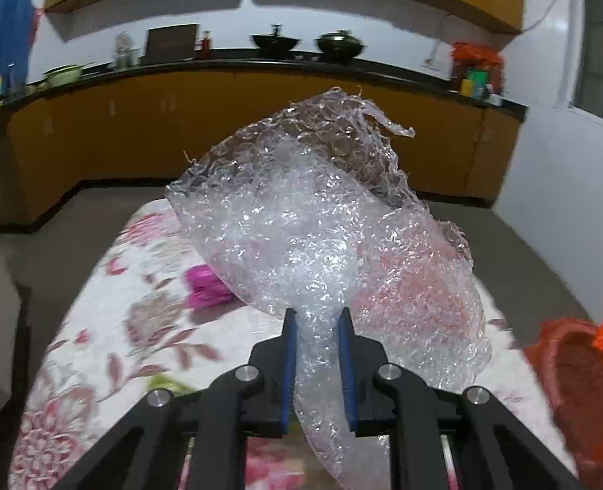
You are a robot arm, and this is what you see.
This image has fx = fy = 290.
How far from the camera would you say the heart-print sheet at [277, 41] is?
No heart-print sheet in view, so I can't say.
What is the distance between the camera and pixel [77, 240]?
The camera is separated from pixel [77, 240] by 116.1 centimeters.
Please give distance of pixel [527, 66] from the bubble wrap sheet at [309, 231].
The distance from pixel [527, 66] to the bubble wrap sheet at [309, 231] is 237.9 centimeters.
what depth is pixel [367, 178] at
Looking through the camera, pixel [367, 178] is about 14.6 centimeters away.
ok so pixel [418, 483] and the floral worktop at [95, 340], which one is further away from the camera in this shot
Of pixel [418, 483] and the floral worktop at [95, 340], the camera is farther from the floral worktop at [95, 340].
